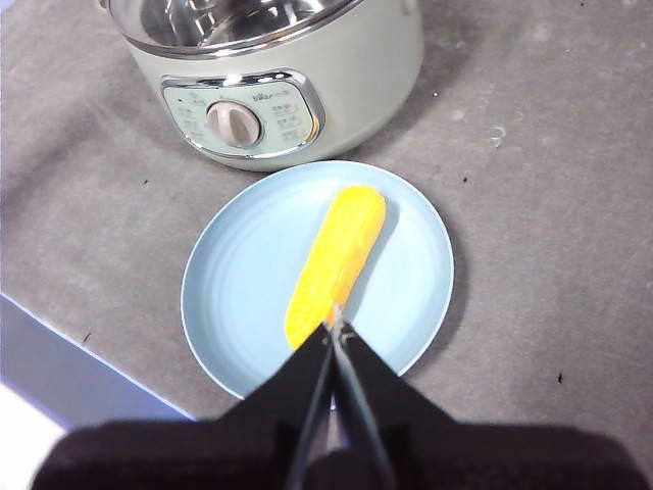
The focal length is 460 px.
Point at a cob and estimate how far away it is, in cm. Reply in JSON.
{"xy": [336, 263], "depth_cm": 31.4}
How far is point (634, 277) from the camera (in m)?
0.304
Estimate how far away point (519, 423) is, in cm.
27.5
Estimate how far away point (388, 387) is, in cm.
9.2
